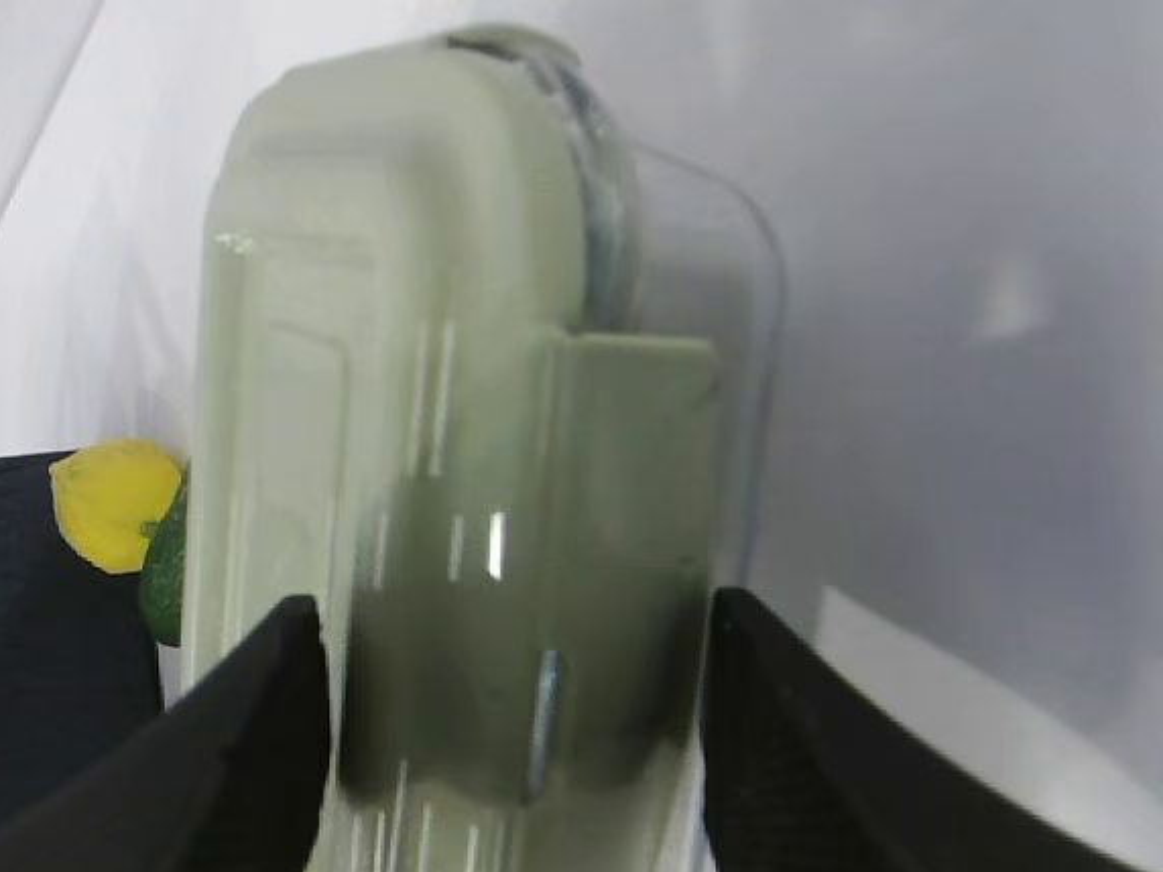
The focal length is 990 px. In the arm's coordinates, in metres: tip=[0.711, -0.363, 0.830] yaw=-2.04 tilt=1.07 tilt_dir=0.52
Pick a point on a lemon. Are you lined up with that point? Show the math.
Lemon: at (114, 505)
Going straight down, the gripper lands at: (507, 660)
Gap right in the picture ≈ -0.279 m
Gap up in the picture ≈ 0.026 m
Picture right, in the arm's axes = (cos(yaw), sin(yaw)) = (cos(-2.04), sin(-2.04)) = (-0.452, -0.892)
Picture up, in the arm's axes = (-sin(yaw), cos(yaw)) = (0.892, -0.452)
Move = gap right · picture right + gap up · picture up = -0.279 · (-0.452, -0.892) + 0.026 · (0.892, -0.452) = (0.149, 0.237) m
Goal = tip + move = (0.711, -0.363) + (0.149, 0.237) = (0.860, -0.126) m
Distance to move = √(0.149² + 0.237²) = 0.280 m
Lined up (within 0.02 m)? 0.280 ≥ 0.02, so no
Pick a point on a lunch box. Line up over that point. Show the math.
Lunch box: at (470, 509)
Going straight down, the gripper lands at: (507, 660)
Gap right in the picture ≈ 0.014 m (as if seen from straight overhead; perspective puts the point's pixel left of the landing spot)
Gap up in the picture ≈ 0.018 m
Picture right, in the arm's axes = (cos(yaw), sin(yaw)) = (cos(-2.04), sin(-2.04)) = (-0.452, -0.892)
Picture up, in the arm's axes = (-sin(yaw), cos(yaw)) = (0.892, -0.452)
Move = gap right · picture right + gap up · picture up = 0.014 · (-0.452, -0.892) + 0.018 · (0.892, -0.452) = (0.010, -0.021) m
Goal = tip + move = (0.711, -0.363) + (0.010, -0.021) = (0.721, -0.384) m
Distance to move = √(0.010² + (-0.021)²) = 0.023 m
Lined up before moving (within 0.02 m)? 0.023 ≥ 0.02, so no
